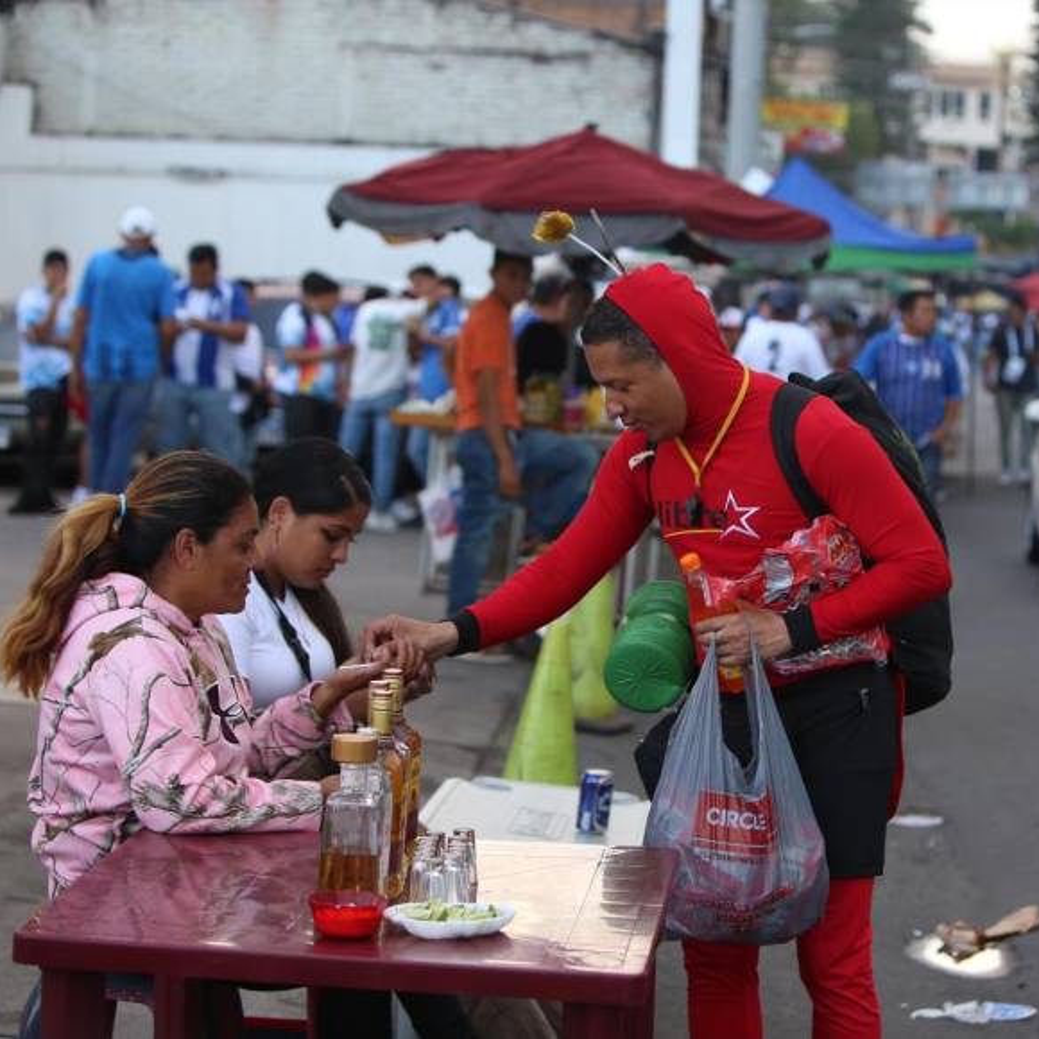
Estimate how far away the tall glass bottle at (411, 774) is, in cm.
412.9
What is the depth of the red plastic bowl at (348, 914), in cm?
347.9
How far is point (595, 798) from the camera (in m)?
6.262
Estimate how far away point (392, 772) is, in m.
3.936
